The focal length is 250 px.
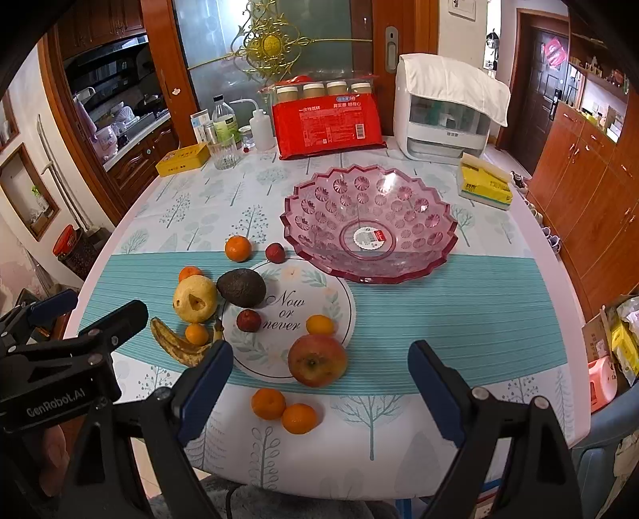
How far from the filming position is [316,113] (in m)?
0.52

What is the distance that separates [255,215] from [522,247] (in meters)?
0.57

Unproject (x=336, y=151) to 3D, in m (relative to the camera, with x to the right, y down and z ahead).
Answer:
(0.045, -0.345, 0.618)

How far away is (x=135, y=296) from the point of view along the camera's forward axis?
37.9 cm

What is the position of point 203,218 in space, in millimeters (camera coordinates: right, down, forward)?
(-261, -125, 489)

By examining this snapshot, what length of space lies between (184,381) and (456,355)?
12.84 inches

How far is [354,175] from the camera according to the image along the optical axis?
442mm

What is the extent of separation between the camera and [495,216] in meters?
0.44

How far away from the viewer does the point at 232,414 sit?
26.3 cm

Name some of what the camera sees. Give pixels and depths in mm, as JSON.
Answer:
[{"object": "brown-spotted banana", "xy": [176, 343], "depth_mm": 286}, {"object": "red apple", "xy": [317, 359], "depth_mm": 251}, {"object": "yellow pear", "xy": [195, 298], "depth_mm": 313}, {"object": "avocado", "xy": [241, 287], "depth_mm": 322}, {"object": "empty pink plastic bowl", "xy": [370, 223], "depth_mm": 435}]

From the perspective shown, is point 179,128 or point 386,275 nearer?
point 386,275

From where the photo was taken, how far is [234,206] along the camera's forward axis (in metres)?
0.50

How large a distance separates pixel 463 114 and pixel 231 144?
2.039ft

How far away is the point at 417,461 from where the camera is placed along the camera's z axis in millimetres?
212

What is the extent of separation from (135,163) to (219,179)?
122.6cm

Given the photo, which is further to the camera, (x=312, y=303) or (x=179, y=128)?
(x=179, y=128)

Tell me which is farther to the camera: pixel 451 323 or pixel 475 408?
pixel 451 323

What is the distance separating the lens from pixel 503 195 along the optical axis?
0.42 m
